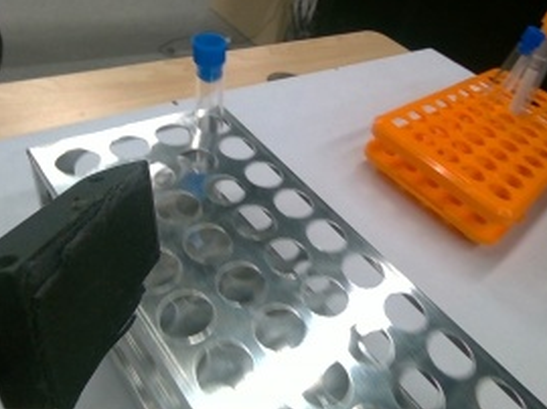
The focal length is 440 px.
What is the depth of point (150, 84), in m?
0.422
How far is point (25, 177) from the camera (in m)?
0.275
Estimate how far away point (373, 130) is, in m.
0.342
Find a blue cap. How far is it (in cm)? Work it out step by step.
Location: (207, 41)
Opposite edges: (210, 33), (210, 79)
Span in pixels = 79 − 33 = 46 px
Actual span ≈ 2.2 cm
Depth = focal length × actual span ÷ span in pixels = 440 × 2.2 ÷ 46 = 21.0 cm
